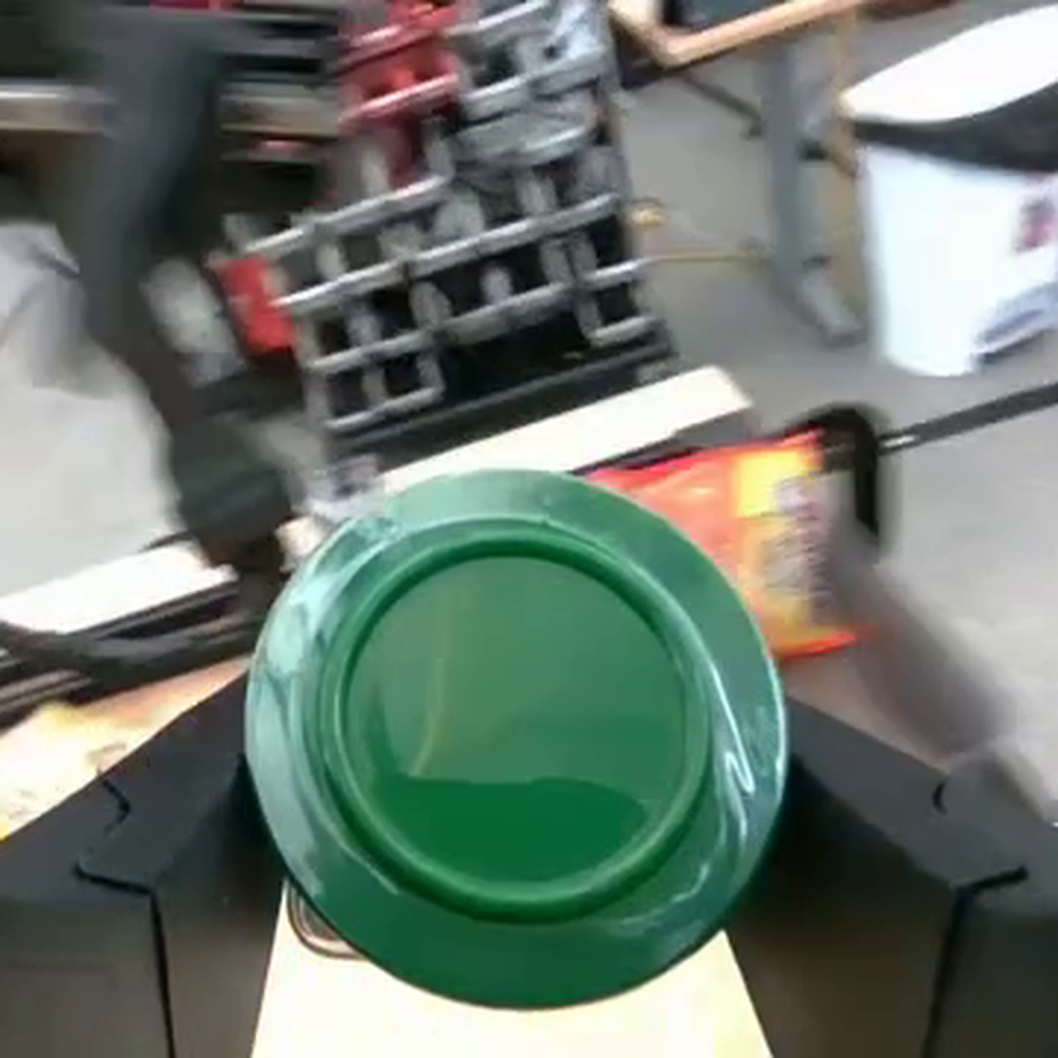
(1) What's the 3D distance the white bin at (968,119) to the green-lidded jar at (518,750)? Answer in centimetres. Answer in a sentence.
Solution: The real-world distance between the white bin at (968,119) and the green-lidded jar at (518,750) is approximately 210.5 cm.
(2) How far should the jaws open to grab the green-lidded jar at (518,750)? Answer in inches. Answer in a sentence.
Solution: The width across the green-lidded jar at (518,750) works out to 1.7 in.
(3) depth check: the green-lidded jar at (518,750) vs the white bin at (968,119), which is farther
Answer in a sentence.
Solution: Of the green-lidded jar at (518,750) and the white bin at (968,119), the one with the larger depth is the white bin.
